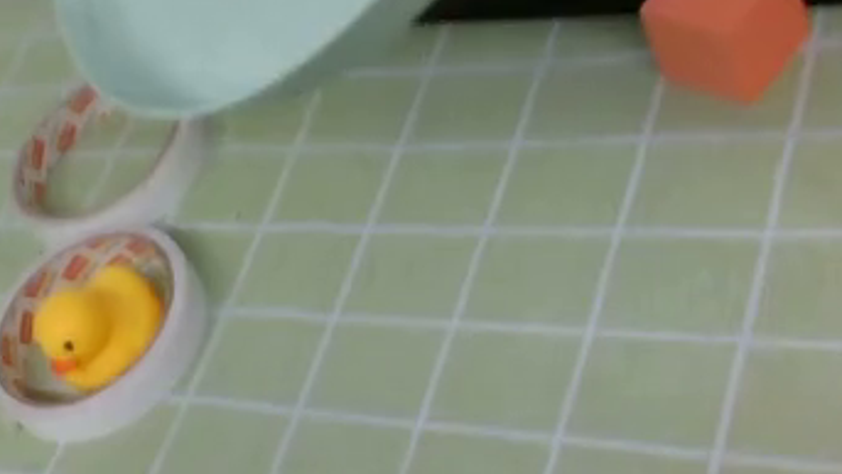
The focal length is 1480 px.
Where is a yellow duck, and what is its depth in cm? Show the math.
Pixel: (94, 330)
Edges: (49, 358), (156, 292)
Size in the image = √((156 - 49)² + (358 - 292)²) = 126 px
True size ≈ 4.8 cm
Depth = focal length × true size / size in the image = 1480 × 4.8 / 126 = 56.4 cm
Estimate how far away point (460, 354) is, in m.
0.509
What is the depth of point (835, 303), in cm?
45.4
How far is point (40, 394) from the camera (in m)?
0.580
